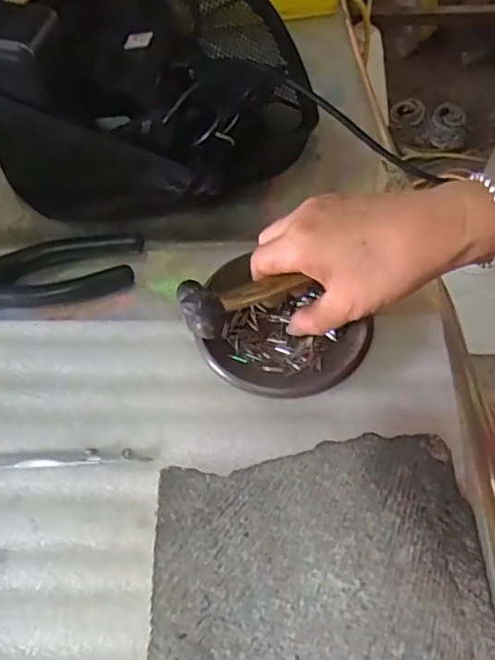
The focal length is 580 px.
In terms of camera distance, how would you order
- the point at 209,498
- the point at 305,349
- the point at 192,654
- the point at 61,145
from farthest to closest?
the point at 61,145 > the point at 305,349 > the point at 209,498 > the point at 192,654

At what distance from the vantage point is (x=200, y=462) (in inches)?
13.59

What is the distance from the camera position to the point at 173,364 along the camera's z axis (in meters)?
0.381

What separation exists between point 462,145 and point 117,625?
1202 millimetres

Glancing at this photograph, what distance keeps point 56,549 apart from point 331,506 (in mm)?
155

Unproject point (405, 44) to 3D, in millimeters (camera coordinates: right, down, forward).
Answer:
(405, -730, 1479)

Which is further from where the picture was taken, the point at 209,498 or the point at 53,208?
the point at 53,208

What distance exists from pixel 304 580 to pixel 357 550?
0.093ft

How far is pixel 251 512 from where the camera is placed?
0.911ft

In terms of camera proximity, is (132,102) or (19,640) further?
(132,102)

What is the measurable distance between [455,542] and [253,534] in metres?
0.094

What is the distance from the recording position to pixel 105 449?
0.356 metres

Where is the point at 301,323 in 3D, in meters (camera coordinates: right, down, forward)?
(0.032, -0.004, 0.342)

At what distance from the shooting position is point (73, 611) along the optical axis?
1.007ft

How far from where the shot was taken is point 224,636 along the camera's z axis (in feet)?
0.823

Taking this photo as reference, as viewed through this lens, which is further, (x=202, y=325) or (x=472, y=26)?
(x=472, y=26)

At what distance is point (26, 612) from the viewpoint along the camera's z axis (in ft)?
1.009

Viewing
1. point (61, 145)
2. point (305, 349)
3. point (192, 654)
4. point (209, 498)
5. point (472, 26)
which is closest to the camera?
point (192, 654)

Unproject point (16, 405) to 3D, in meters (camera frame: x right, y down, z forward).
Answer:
(-0.144, 0.047, 0.370)

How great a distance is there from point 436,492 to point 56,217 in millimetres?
359

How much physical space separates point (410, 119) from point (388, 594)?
3.820 feet

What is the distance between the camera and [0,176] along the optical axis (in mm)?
498

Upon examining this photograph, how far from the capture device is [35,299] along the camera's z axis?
40.5 centimetres
